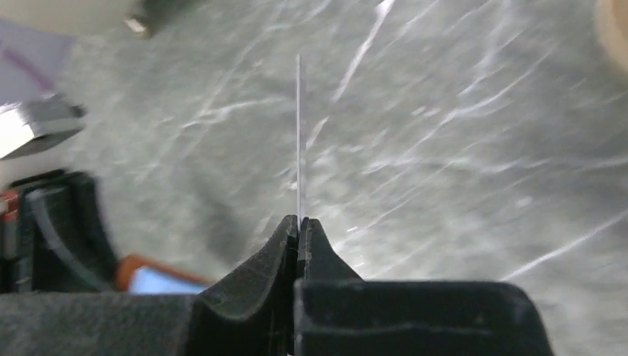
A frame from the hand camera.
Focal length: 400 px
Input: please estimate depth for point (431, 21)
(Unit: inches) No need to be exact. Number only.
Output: 11
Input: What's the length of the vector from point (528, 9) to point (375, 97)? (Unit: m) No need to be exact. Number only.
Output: 0.12
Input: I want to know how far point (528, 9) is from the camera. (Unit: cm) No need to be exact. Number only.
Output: 25
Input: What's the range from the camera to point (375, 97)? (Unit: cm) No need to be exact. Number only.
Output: 31
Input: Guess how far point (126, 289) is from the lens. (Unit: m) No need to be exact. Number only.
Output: 0.30
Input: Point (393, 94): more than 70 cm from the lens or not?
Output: No.
